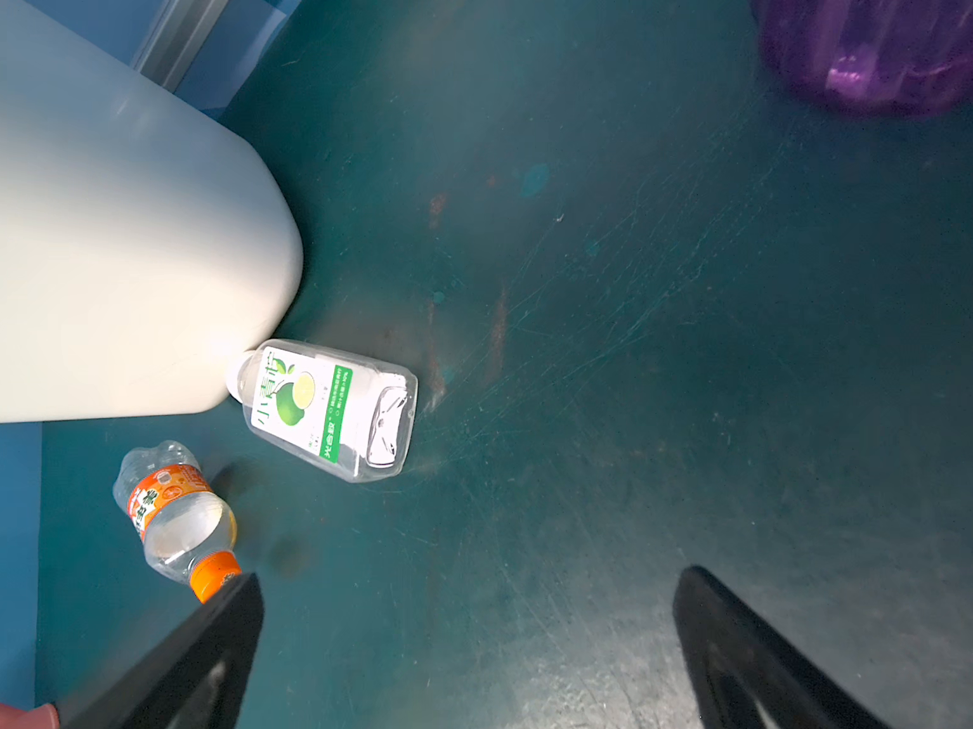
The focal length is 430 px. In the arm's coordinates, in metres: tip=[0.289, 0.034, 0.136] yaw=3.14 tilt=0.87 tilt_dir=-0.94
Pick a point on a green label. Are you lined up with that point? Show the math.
Green label: at (341, 378)
Going straight down, the gripper lands at: (610, 514)
Error right in the image ≈ -0.138 m
Error up in the image ≈ 0.066 m
Image right, in the arm's axes = (cos(yaw), sin(yaw)) = (cos(3.14), sin(3.14)) = (-1.000, 0.002)
Image up, in the arm's axes = (-sin(yaw), cos(yaw)) = (-0.002, -1.000)
Move = error right × image right + error up × image up = -0.138 × (-1.000, 0.002) + 0.066 × (-0.002, -1.000) = (0.138, -0.066) m
Target = tip + move = (0.289, 0.034) + (0.138, -0.066) = (0.427, -0.032) m
Distance to move = √(0.138² + (-0.066)²) = 0.153 m
Lined up (within 0.02 m)? 0.153 ≥ 0.02, so no
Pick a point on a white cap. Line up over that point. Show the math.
White cap: at (240, 360)
Going straight down, the gripper lands at: (610, 514)
Error right in the image ≈ -0.266 m
Error up in the image ≈ 0.092 m
Image right, in the arm's axes = (cos(yaw), sin(yaw)) = (cos(3.14), sin(3.14)) = (-1.000, 0.002)
Image up, in the arm's axes = (-sin(yaw), cos(yaw)) = (-0.002, -1.000)
Move = error right × image right + error up × image up = -0.266 × (-1.000, 0.002) + 0.092 × (-0.002, -1.000) = (0.266, -0.093) m
Target = tip + move = (0.289, 0.034) + (0.266, -0.093) = (0.555, -0.059) m
Distance to move = √(0.266² + (-0.093)²) = 0.282 m
Lined up before moving (within 0.02 m)? 0.282 ≥ 0.02, so no
